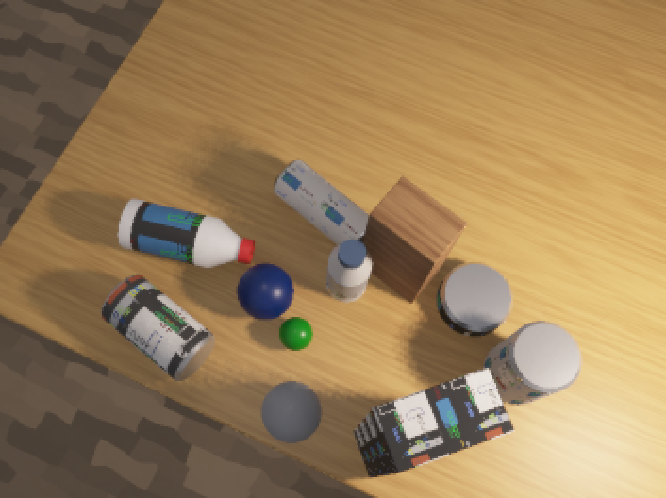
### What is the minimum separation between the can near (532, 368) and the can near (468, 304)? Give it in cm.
1.6

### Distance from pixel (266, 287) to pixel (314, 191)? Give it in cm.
13.7

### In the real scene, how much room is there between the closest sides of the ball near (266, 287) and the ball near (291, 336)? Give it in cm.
0.8

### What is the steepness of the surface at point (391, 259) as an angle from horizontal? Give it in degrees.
90

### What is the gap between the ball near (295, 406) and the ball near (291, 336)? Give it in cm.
3.9

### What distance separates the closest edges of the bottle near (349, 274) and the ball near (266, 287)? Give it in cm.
4.1

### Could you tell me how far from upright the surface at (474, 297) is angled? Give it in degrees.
90

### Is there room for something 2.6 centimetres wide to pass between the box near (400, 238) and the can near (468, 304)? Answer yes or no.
no

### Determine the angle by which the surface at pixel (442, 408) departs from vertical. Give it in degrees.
90

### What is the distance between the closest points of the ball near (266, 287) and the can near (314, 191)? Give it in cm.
7.1

